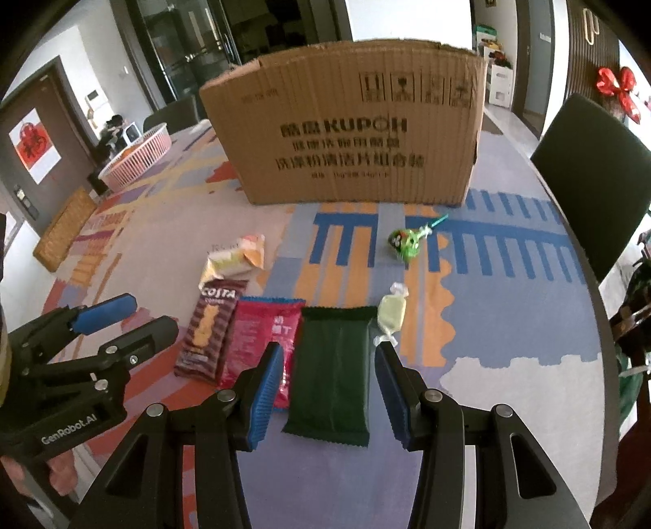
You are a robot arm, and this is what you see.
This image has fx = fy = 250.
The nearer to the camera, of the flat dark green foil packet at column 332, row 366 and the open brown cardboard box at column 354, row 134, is the flat dark green foil packet.
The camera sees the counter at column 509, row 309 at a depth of 155 mm.
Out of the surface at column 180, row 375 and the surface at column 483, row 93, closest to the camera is the surface at column 483, row 93.
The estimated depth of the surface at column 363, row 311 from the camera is 165 mm.
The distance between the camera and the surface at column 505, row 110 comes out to 2020 mm.
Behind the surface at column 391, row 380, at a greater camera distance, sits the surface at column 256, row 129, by 93 mm.
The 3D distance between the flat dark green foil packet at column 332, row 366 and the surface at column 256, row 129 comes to 196 mm.
